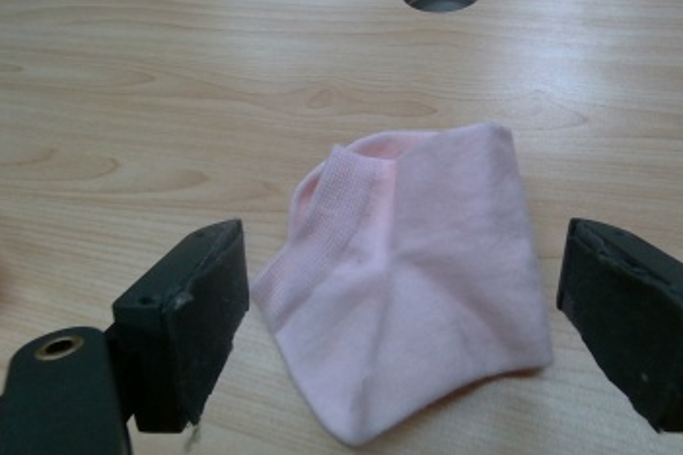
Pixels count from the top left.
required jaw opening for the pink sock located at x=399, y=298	9.5 cm
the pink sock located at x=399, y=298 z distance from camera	13.5 cm
